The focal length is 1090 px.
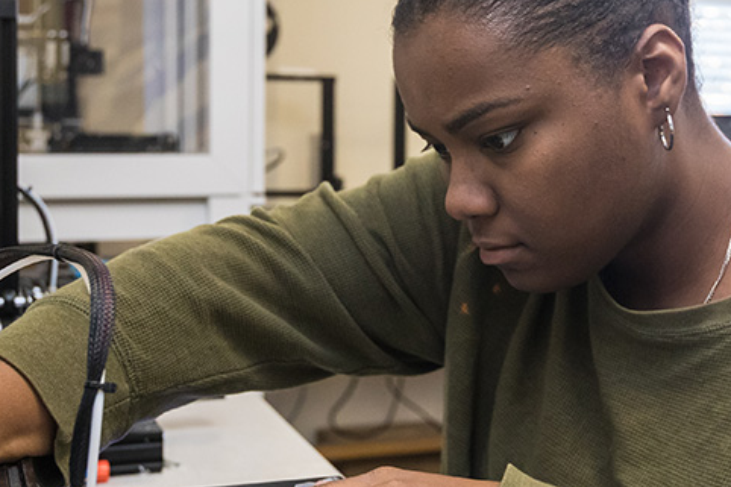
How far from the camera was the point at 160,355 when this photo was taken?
94 centimetres

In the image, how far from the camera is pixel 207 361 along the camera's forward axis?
0.98 meters

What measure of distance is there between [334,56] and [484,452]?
1.65 meters

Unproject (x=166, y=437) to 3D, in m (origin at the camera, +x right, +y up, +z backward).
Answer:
(-0.24, -0.23, -1.32)

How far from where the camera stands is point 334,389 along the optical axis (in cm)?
266

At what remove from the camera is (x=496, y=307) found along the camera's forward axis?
106 cm

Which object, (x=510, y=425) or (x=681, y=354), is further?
(x=510, y=425)

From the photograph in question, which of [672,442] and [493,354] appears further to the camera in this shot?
[493,354]

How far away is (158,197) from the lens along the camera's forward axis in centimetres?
164

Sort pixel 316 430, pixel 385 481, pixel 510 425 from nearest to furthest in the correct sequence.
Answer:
pixel 385 481, pixel 510 425, pixel 316 430

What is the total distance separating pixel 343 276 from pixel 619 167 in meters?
0.33

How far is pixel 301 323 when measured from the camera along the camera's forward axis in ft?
3.45

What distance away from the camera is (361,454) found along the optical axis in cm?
258

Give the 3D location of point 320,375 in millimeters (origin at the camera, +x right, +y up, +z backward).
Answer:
(-45, -131, -1088)

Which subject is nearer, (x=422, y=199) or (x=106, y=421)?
(x=106, y=421)

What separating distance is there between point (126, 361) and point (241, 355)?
0.13 meters

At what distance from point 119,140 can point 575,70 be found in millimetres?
1014

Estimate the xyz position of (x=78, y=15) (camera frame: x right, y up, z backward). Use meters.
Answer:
(-0.46, 0.36, -1.73)

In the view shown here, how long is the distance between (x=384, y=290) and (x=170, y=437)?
1.28 ft

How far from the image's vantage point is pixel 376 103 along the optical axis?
2630mm

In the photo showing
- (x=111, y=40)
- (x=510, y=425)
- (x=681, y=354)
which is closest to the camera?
(x=681, y=354)

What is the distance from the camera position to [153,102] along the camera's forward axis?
1.70m

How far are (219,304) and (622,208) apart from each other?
14.4 inches
